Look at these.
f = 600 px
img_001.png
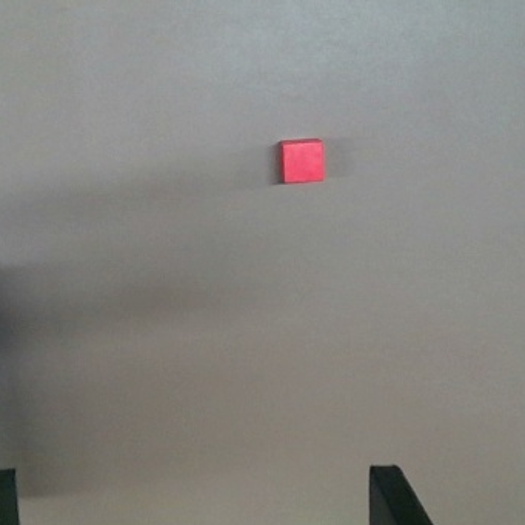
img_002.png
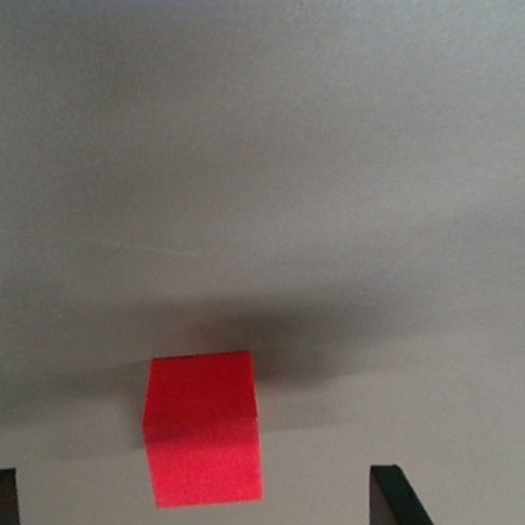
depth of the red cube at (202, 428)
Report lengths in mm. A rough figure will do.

About 178 mm.

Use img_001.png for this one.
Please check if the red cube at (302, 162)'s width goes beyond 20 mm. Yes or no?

Yes.

